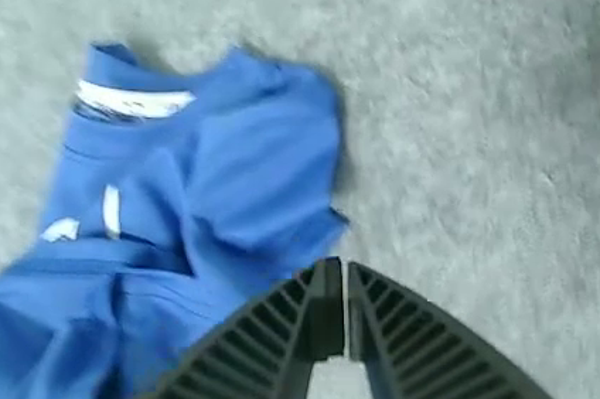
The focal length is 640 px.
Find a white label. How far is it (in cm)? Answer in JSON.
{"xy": [129, 102], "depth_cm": 31.9}
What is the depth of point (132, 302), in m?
0.293
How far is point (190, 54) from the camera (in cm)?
33.4
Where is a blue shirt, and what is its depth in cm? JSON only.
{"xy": [188, 204], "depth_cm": 28.2}
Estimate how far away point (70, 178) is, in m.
0.325
